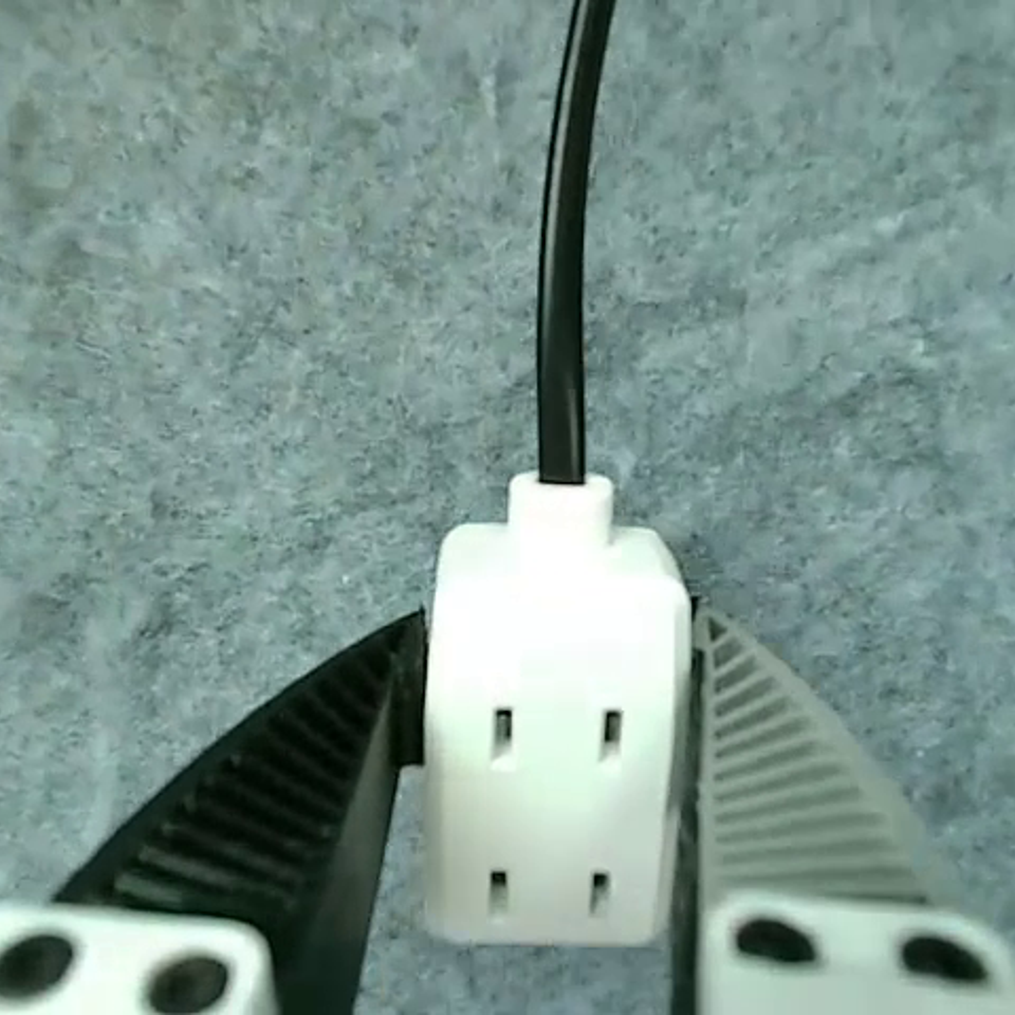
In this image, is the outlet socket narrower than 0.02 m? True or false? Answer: false
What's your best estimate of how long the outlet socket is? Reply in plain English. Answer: In real life, the outlet socket is about 0.056 m long.
